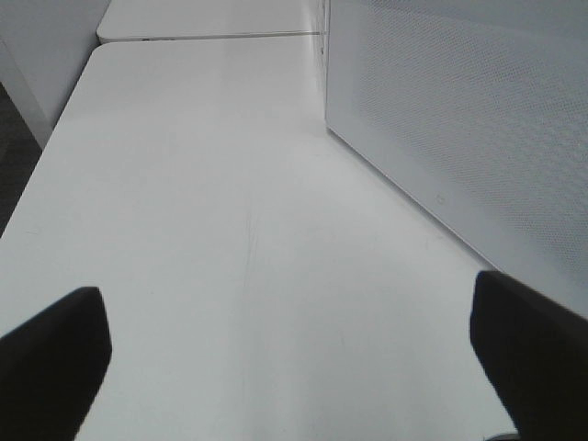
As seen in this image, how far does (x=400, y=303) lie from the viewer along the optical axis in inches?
15.87

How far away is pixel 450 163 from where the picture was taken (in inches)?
15.64

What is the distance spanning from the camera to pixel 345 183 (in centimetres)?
49.8

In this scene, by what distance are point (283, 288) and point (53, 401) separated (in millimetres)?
325

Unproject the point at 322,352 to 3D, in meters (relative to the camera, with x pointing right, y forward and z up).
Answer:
(0.024, 0.376, -0.126)

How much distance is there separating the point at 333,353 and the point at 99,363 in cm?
28.6

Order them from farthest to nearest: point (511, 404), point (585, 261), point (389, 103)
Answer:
point (389, 103)
point (585, 261)
point (511, 404)

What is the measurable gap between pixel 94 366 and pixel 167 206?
38.2 centimetres

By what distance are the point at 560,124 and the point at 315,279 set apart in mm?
232

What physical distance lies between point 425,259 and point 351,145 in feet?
0.522

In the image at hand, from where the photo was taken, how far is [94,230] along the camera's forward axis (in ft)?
1.525

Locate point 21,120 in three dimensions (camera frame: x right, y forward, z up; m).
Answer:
(-0.346, 0.585, 0.102)

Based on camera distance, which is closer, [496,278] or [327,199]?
[496,278]

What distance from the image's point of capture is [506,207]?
36.7 centimetres

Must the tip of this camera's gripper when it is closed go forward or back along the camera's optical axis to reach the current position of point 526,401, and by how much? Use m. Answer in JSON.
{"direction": "back", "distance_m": 0.022}

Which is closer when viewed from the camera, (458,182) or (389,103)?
(458,182)

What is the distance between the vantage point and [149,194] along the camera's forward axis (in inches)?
19.47

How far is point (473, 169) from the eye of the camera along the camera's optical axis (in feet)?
1.239

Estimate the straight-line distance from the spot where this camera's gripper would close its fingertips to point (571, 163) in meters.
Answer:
0.263

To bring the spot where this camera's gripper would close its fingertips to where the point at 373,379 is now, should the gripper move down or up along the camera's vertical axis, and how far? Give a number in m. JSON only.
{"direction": "down", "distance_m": 0.110}

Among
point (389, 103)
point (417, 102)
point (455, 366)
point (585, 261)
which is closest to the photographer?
point (585, 261)

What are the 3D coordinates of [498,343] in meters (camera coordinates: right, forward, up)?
(0.049, 0.109, -0.034)

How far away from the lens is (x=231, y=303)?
40.7 centimetres

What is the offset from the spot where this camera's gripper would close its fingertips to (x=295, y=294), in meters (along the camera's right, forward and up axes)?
(0.003, 0.290, -0.054)

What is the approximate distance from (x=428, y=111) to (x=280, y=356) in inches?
9.50

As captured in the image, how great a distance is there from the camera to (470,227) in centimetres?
41.5
